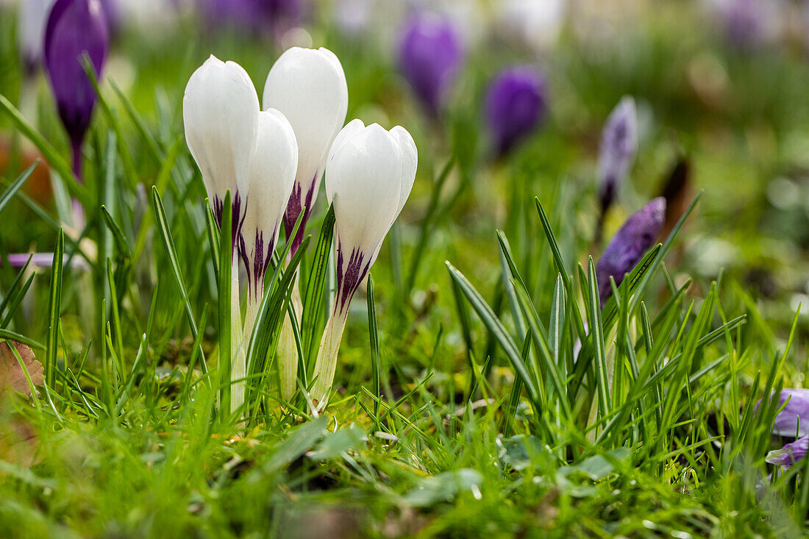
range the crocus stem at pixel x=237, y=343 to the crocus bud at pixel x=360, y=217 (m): 0.06
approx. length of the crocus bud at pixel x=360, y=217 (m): 0.09
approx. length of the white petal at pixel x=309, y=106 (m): 0.05
